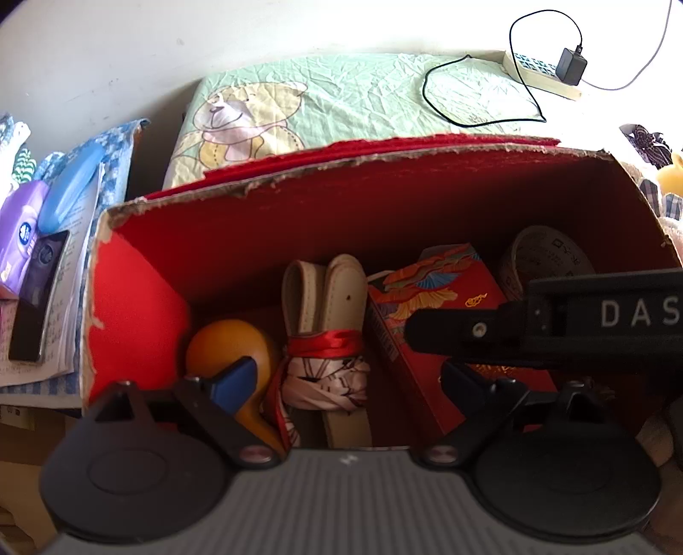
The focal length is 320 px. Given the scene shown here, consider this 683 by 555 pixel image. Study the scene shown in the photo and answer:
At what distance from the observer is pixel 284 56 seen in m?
0.42

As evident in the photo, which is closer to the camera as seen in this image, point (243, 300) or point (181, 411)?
point (181, 411)

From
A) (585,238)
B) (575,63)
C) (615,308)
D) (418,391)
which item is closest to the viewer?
(615,308)

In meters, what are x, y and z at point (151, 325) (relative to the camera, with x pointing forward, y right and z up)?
(0.135, -0.100, -0.021)

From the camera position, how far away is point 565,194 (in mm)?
178

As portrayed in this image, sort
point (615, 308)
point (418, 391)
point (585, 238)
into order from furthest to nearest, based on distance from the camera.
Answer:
point (585, 238), point (418, 391), point (615, 308)

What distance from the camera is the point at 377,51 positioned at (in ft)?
1.44

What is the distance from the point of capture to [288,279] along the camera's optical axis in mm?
182

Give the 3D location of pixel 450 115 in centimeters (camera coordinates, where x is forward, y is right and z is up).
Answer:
(35.5, 12.8, 21.6)

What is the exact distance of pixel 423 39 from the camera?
0.42 m

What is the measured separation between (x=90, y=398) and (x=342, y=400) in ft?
0.38

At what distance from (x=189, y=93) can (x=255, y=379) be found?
0.53 m

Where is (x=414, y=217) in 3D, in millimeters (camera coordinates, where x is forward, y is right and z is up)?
(171, 35, 36)

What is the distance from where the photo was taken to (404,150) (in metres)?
0.13

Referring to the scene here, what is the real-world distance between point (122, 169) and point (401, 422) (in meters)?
0.44

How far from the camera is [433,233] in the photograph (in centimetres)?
19.2

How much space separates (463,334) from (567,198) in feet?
0.54

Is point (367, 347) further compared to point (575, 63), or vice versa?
point (575, 63)

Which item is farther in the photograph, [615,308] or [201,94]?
[201,94]

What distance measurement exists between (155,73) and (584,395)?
2.067 feet

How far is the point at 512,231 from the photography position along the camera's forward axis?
0.21 meters

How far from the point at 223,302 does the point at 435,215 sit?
14.7 centimetres

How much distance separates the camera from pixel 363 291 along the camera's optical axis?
0.19 metres
